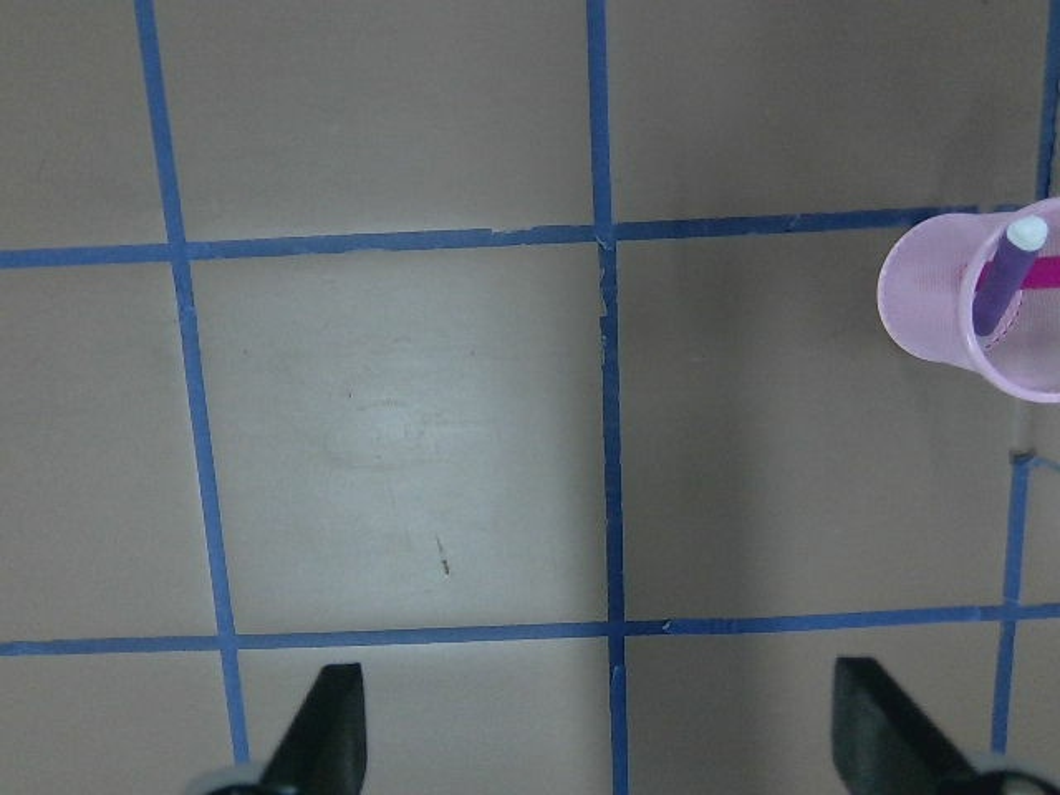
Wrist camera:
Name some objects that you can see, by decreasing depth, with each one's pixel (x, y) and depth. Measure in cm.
- pink plastic cup: [926, 284], 37.8 cm
- purple marker: [1019, 245], 31.5 cm

